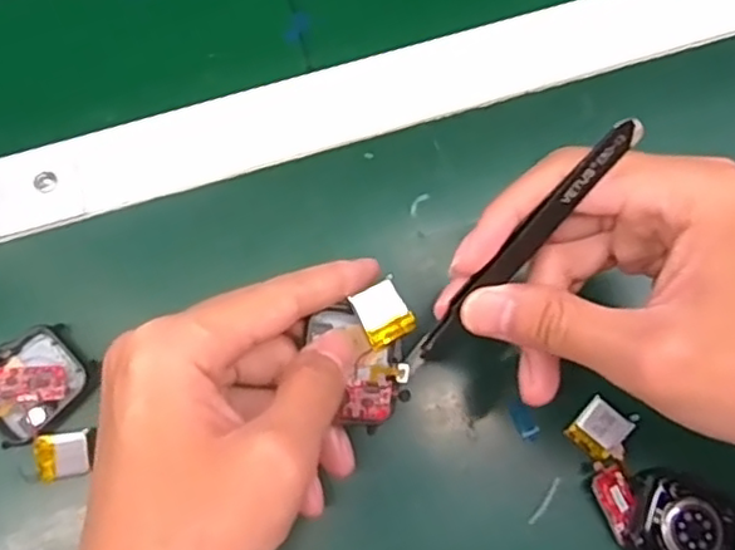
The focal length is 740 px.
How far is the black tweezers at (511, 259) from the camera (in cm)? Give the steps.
Opposite edges: (635, 120), (410, 368)
Physical span parallel to the image plane ≈ 11.3 cm
Span in the image = √((635 - 410)² + (368 - 120)²) = 335 px
Distance from the camera = focal length · physical span / span in the image = 740 · 11.3 / 335 = 25.0 cm
